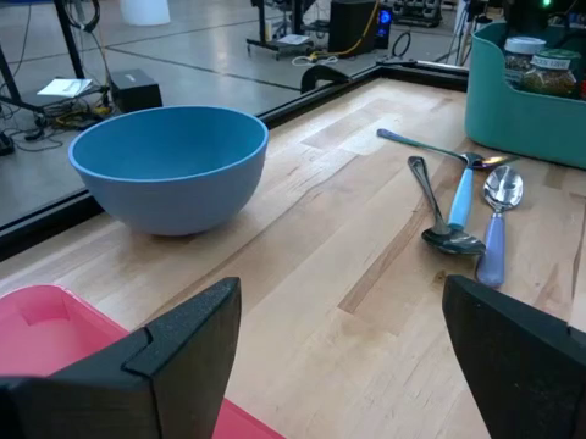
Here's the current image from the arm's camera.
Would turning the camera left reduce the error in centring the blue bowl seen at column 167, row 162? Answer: yes
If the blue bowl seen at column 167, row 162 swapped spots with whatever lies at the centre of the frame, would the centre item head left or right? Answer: left
